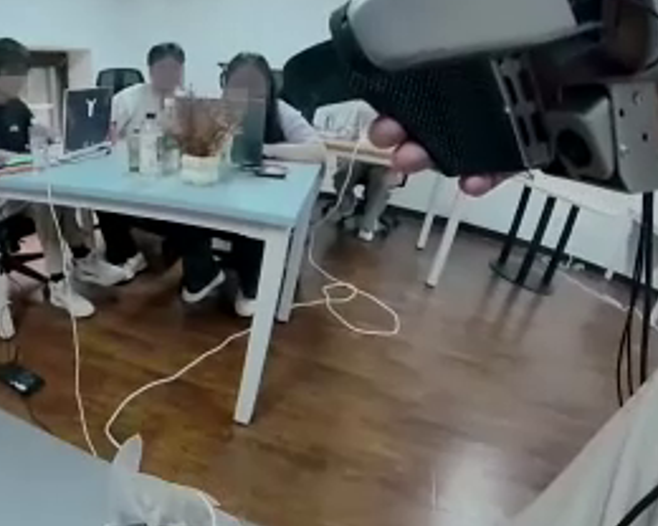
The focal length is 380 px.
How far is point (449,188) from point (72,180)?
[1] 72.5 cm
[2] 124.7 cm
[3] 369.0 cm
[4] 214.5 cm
3

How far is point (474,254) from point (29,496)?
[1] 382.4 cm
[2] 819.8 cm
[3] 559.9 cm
1

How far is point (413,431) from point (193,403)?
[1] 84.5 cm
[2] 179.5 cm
1

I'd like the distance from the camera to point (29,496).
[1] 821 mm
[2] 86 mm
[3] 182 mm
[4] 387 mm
3

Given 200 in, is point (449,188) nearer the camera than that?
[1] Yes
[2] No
1

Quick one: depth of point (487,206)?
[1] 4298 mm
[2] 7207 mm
1

